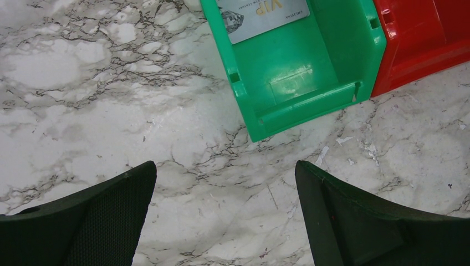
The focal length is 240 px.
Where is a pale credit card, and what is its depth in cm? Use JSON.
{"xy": [251, 16], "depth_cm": 25.5}
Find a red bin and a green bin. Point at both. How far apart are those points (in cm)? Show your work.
Red bin: at (425, 24), depth ≈ 25.3 cm
Green bin: at (302, 68), depth ≈ 25.8 cm
Difference across the image ≈ 13.7 cm
Depth difference = 25.8 - 25.3 = 0.5 cm
Straight-line distance = √(difference across the image² + depth difference²) = √(13.7² + 0.5²) = 13.7 cm
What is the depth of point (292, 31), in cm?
25.5
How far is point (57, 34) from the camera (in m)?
0.262
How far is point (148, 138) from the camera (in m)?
0.267
